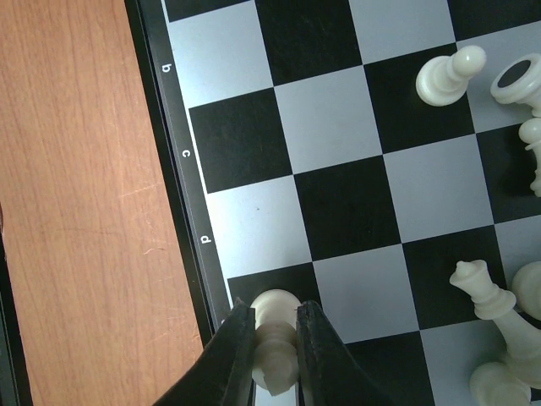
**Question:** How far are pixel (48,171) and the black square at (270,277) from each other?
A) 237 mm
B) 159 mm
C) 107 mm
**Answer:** C) 107 mm

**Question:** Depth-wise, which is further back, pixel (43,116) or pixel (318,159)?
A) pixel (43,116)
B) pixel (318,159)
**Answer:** A) pixel (43,116)

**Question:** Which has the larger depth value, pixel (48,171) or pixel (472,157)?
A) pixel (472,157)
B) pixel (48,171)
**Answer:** B) pixel (48,171)

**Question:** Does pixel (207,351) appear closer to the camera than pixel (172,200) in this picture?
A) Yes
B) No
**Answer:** A) Yes

